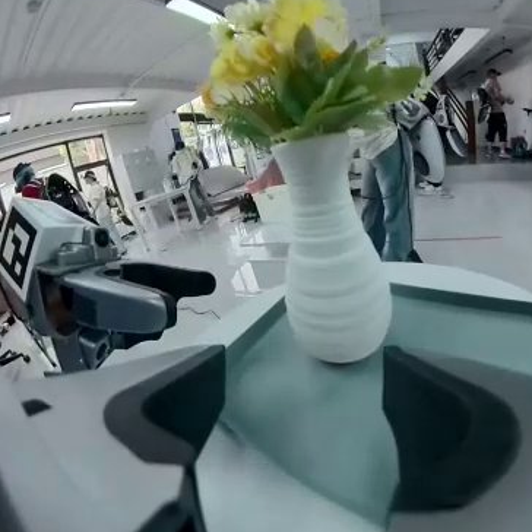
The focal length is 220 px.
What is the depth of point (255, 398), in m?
0.18
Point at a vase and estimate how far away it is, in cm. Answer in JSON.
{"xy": [339, 301], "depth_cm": 17.3}
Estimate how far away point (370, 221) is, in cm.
148.2
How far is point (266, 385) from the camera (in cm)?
19.7
